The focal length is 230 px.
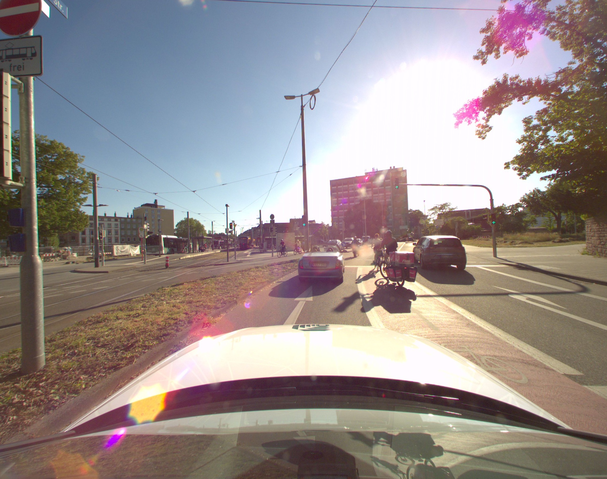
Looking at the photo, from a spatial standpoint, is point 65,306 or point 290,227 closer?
point 65,306

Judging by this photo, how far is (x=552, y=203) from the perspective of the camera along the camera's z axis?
46.5 ft

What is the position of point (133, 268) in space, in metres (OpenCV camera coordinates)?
(-13.08, 2.25, 17.06)

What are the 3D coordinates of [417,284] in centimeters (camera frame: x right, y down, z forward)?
(362, 152, 748)

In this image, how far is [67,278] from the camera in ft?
41.2

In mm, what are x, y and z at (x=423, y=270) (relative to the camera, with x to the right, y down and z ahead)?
(5550, 1508, 10840)

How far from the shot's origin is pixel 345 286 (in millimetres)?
7433

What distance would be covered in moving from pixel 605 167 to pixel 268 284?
1758cm

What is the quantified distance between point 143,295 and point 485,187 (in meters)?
21.0

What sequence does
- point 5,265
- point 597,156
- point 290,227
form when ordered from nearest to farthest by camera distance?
point 597,156 → point 5,265 → point 290,227

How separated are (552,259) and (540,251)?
639cm

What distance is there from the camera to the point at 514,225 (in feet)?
228

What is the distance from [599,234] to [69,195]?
2436 inches

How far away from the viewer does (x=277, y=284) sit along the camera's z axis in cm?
784

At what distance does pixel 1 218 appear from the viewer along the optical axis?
32.1 m

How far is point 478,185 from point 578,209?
5.15 m

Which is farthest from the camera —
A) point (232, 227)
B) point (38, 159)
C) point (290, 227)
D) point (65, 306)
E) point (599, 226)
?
point (290, 227)

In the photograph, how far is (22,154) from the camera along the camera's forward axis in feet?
7.89

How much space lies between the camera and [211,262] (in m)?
20.5

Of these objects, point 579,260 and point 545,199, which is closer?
point 579,260

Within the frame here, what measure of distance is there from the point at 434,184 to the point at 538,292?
1218cm

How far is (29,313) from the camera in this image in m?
5.64

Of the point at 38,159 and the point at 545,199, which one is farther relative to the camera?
the point at 545,199
